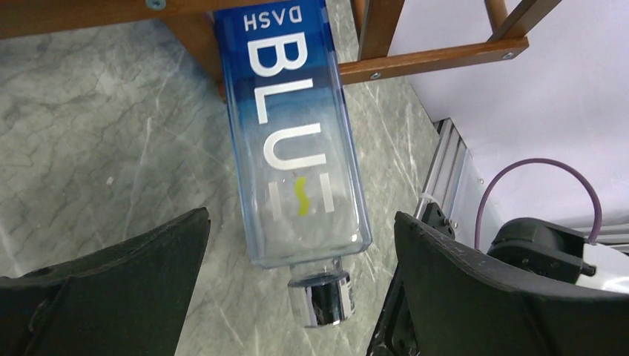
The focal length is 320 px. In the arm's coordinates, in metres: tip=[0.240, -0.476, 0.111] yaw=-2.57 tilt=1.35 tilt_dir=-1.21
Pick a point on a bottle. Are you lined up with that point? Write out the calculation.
Bottle: at (302, 199)
Where the gripper would land, going straight down: (300, 217)
Error right in the picture ≈ 0.000 m
Error up in the picture ≈ 0.008 m
Picture right, in the arm's axes = (cos(yaw), sin(yaw)) = (cos(-2.57), sin(-2.57)) = (-0.841, -0.541)
Picture up, in the arm's axes = (-sin(yaw), cos(yaw)) = (0.541, -0.841)
Move = error right · picture right + error up · picture up = 0.000 · (-0.841, -0.541) + 0.008 · (0.541, -0.841) = (0.004, -0.007) m
New position = tip + move = (0.240, -0.476) + (0.004, -0.007) = (0.244, -0.483) m
Distance to move = √(0.004² + (-0.007)²) = 0.008 m
Lined up (within 0.02 m)? 0.008 < 0.02, so yes
